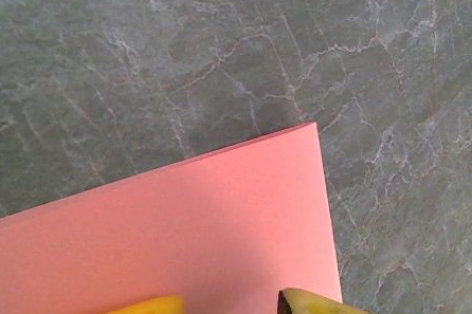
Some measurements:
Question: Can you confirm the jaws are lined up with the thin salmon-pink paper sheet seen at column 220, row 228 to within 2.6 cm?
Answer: Yes.

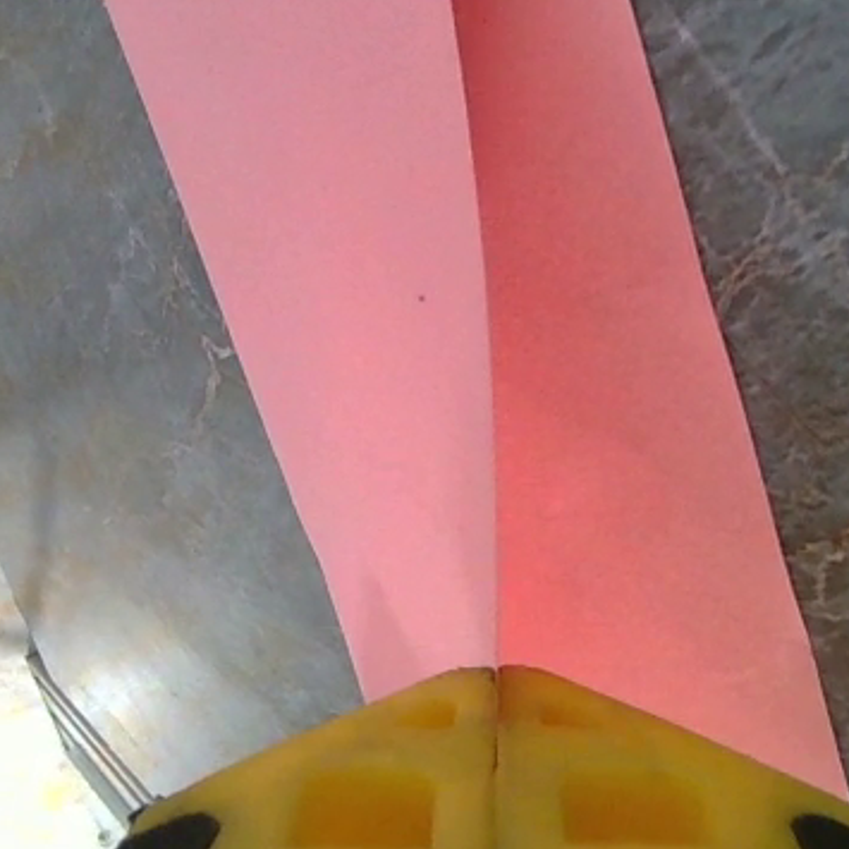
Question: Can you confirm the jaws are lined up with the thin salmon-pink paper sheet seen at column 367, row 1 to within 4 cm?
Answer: No.

